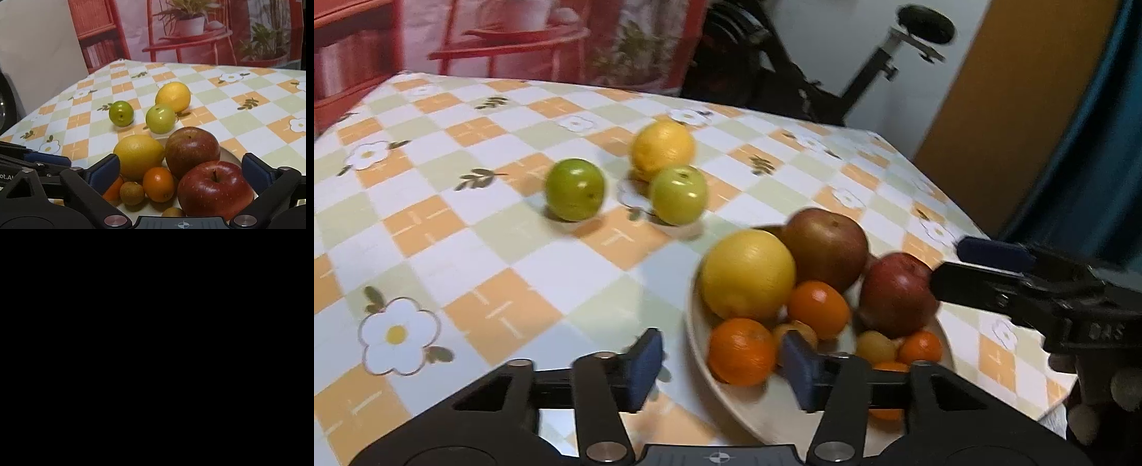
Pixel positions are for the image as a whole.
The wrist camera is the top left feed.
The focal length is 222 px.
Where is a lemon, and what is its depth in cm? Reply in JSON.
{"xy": [172, 97], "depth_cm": 37.1}
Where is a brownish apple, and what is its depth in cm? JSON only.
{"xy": [192, 149], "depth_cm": 22.1}
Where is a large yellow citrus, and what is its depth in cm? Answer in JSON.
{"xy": [138, 157], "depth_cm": 24.1}
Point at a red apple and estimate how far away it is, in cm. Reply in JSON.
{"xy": [215, 188], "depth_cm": 16.8}
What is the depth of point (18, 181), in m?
0.067
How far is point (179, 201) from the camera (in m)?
0.185
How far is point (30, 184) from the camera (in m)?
0.067
